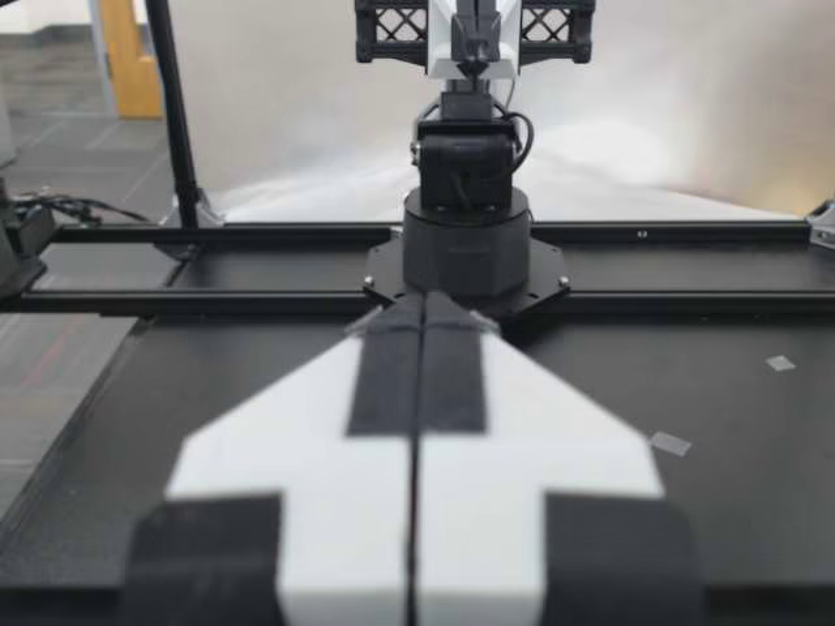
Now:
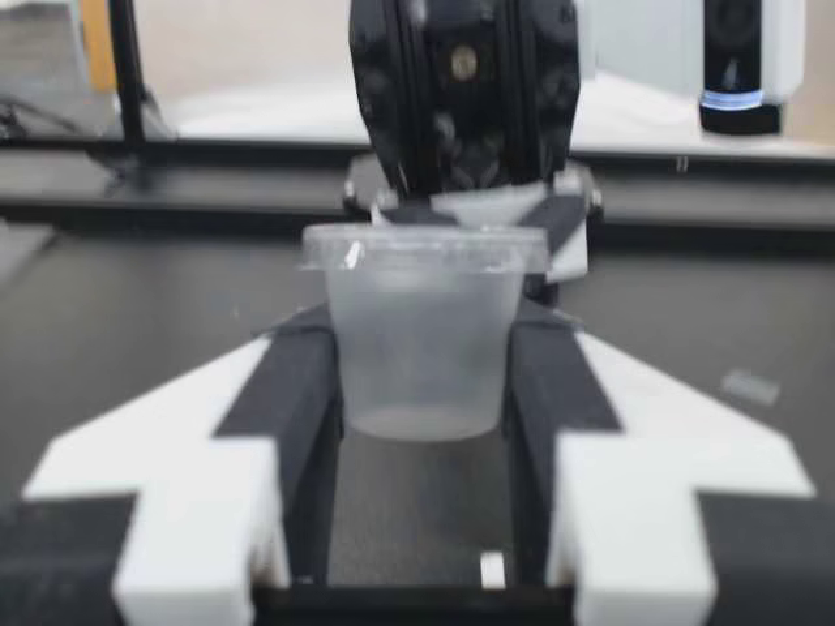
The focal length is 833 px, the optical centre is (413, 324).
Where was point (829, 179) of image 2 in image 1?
[765, 241]
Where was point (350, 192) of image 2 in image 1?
[368, 278]
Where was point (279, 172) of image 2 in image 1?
[311, 254]
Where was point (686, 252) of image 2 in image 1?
[638, 320]
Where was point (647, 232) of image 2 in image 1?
[606, 306]
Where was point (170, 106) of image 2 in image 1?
[217, 196]
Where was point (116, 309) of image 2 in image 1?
[198, 393]
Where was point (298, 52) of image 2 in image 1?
[321, 147]
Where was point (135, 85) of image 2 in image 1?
[190, 188]
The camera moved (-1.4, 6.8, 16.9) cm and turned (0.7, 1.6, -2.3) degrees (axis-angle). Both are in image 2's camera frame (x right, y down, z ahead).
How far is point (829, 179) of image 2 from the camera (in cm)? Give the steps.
Same point in image 1: (765, 241)
Lens distortion: small
Without the rotation = (765, 241) rotated by (-0.7, -1.6, 2.3) degrees = (740, 266)
Parallax in x = 740 - 829 = -89 px
Pixels from centre = 740 - 413 = 327 px
Depth = (focal length * move right - pixels from centre * move ahead) / parallax = (833 * (-1.4) - 327 * 16.9) / (-89) = (-1166.2 - 5526.3) / (-89) = -6692.5 / (-89) = 75.2 cm
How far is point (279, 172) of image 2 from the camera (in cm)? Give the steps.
Same point in image 1: (311, 254)
Lens distortion: small
Without the rotation = (311, 254) rotated by (-0.7, -1.6, 2.3) degrees = (290, 259)
Parallax in y = 259 - 172 = 87 px
Pixels from centre = 259 - 324 = -65 px
Depth = (focal length * move down - pixels from centre * move ahead) / parallax = (833 * 6.8 - (-65) * 16.9) / 87 = (5664.4 - (-1098.5)) / 87 = 6762.9 / 87 = 77.7 cm
